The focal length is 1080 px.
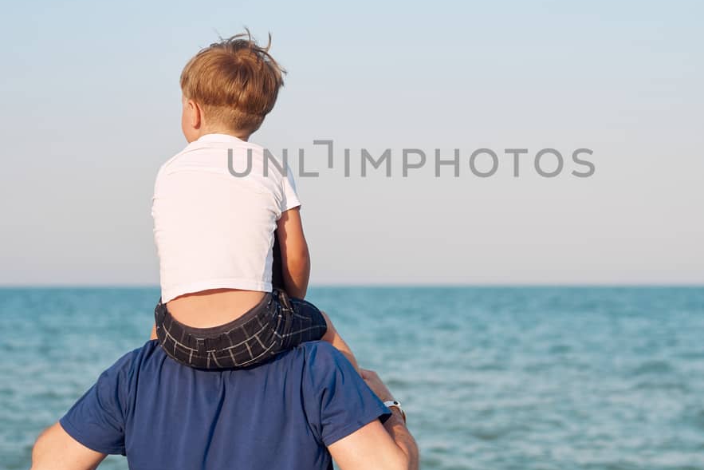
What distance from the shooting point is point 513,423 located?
12.9 metres

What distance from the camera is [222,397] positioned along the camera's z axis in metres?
1.95

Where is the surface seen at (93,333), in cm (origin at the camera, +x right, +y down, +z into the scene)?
(-800, 302, 3441)

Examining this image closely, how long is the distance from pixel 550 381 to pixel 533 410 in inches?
149

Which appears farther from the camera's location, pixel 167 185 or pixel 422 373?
pixel 422 373

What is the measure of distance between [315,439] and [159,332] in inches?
13.2

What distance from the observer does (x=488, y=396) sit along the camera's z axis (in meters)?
15.5

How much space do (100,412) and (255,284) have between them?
375 mm

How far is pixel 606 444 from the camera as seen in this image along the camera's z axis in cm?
1148

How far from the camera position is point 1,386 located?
17210mm

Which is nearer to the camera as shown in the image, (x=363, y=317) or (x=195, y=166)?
(x=195, y=166)

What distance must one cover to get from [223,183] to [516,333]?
98.1 ft

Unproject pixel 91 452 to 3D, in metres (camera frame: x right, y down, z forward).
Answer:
(-0.47, 0.39, 2.03)

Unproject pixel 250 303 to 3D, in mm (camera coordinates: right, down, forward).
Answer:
(-176, 119, 1918)

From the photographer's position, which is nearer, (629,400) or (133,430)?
(133,430)

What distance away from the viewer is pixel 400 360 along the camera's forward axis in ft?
71.3

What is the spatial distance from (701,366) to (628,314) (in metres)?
24.6

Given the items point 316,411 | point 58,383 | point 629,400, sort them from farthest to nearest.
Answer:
point 58,383
point 629,400
point 316,411

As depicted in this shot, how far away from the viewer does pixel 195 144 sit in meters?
2.05

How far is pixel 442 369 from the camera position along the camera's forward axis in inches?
770

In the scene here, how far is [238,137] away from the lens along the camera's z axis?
81.4 inches

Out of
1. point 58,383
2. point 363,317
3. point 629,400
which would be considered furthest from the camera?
point 363,317

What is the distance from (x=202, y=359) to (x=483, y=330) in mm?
31263
